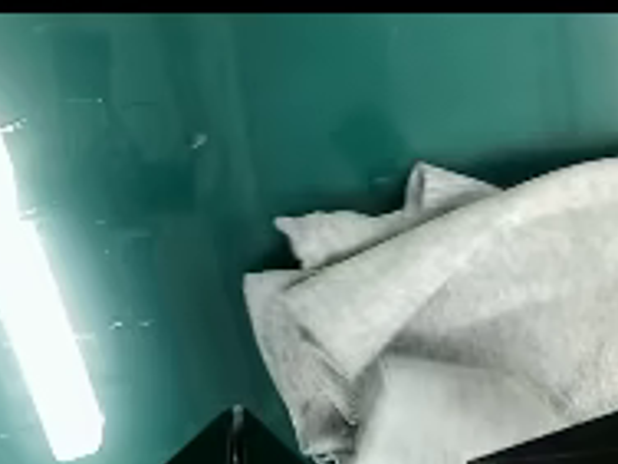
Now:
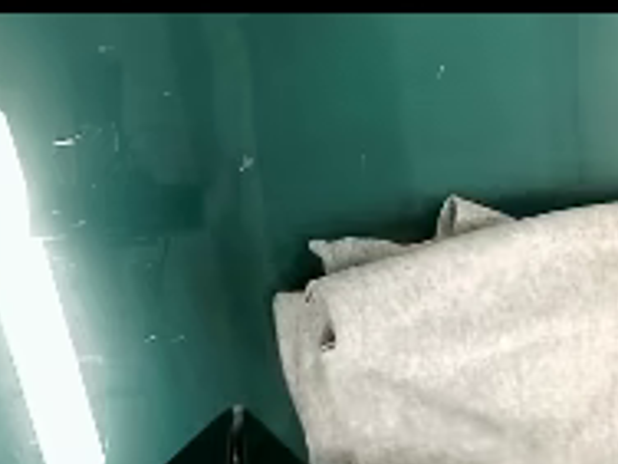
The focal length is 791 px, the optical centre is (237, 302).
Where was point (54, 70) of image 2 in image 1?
[34, 49]
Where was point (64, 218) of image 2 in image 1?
[52, 198]
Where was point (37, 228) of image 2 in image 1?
[26, 209]
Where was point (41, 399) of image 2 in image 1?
[37, 380]
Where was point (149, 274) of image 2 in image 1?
[140, 252]
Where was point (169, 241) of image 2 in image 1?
[158, 218]
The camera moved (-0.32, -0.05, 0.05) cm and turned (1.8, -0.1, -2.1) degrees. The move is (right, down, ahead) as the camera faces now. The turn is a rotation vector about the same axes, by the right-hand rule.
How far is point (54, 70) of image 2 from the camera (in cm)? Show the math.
In image 1: (34, 49)
Lens distortion: small
Corrected for the turn = (34, 49) rotated by (-1.8, 0.1, 2.1) degrees = (46, 69)
Disparity in x = 46 - 54 = -8 px, too small to triangulate
Depth ~ 33.5 cm
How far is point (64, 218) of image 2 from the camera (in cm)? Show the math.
In image 1: (52, 198)
Lens distortion: small
Corrected for the turn = (52, 198) rotated by (-1.8, 0.1, 2.1) degrees = (58, 217)
Disparity in x = 58 - 64 = -6 px, too small to triangulate
Depth ~ 35.1 cm
